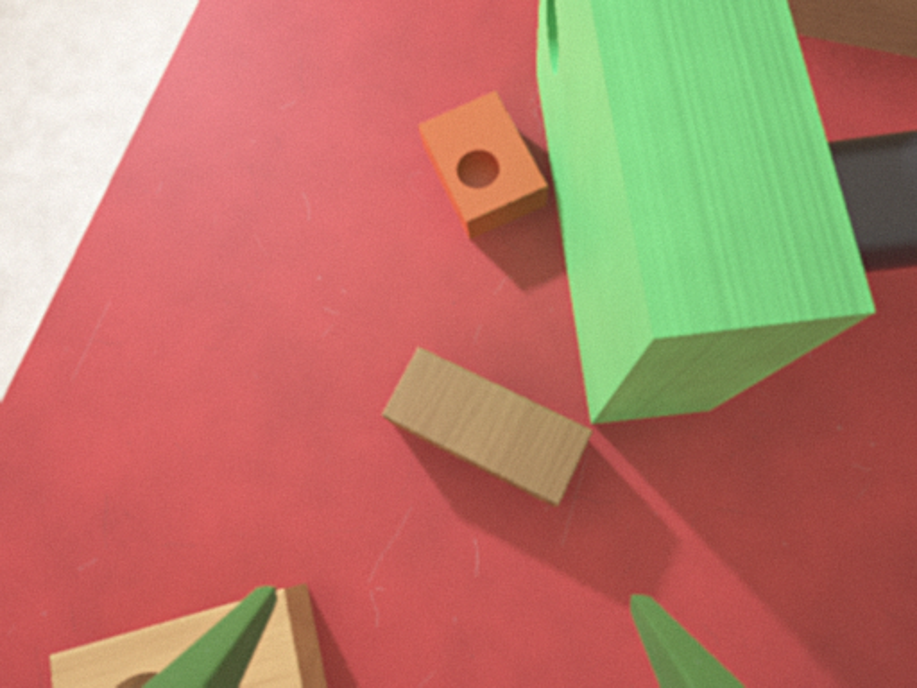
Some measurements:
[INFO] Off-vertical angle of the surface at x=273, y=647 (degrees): 90 deg
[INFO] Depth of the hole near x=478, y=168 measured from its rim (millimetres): 12 millimetres
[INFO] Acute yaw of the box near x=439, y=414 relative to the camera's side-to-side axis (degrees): 27 deg
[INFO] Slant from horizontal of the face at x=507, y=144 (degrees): 0 deg
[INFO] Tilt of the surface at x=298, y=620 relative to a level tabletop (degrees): 89 deg
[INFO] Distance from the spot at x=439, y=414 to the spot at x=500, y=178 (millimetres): 123 millimetres
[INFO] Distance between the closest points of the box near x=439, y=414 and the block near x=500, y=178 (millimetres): 68 millimetres
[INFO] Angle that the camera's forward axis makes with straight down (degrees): 16 deg
